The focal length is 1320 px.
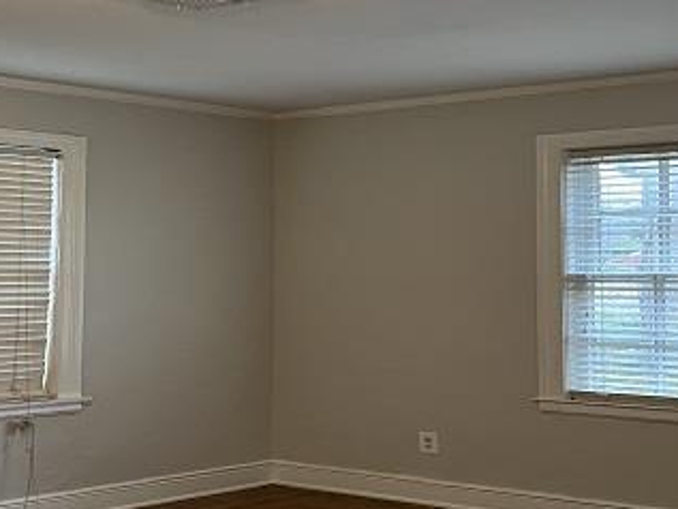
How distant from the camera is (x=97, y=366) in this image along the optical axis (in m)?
6.70

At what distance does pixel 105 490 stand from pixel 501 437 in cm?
203

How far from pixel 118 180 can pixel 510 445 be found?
2.42 metres

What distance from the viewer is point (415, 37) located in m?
5.30

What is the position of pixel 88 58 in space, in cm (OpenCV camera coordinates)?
(-110, -86, 576)

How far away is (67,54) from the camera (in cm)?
565

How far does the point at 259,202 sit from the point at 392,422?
1486 mm

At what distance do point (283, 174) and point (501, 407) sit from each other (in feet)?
6.25

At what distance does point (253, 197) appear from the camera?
7555 mm

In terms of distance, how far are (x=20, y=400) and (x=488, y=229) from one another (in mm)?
2495

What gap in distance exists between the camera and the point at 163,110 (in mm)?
7032

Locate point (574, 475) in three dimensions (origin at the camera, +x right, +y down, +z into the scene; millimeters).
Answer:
(1146, 1079, 6498)

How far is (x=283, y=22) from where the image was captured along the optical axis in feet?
16.4

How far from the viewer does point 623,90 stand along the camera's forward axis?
6.33 m

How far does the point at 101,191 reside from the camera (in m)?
6.72

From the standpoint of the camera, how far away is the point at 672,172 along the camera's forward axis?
245 inches

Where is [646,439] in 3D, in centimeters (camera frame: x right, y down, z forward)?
(144, 87, 625)

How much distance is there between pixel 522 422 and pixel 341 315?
1260 mm
